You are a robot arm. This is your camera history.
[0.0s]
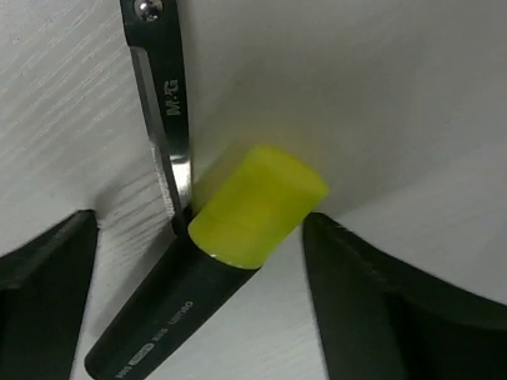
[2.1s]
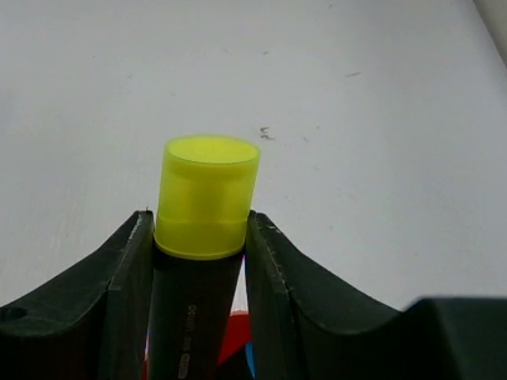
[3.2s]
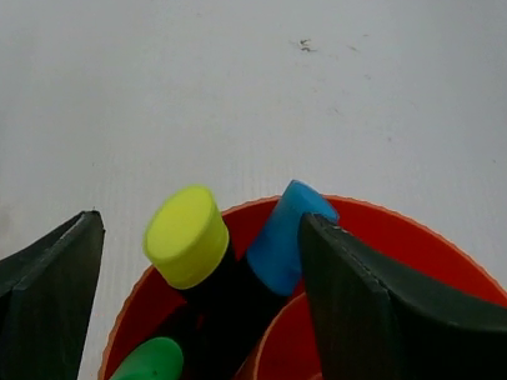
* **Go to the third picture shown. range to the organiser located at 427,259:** 201mm
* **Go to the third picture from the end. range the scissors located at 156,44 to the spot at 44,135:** 44mm
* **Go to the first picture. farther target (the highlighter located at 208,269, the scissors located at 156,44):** The highlighter
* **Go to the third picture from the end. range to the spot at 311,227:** 142mm
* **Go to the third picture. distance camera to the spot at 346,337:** 107mm
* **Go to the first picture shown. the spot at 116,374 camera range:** 169mm
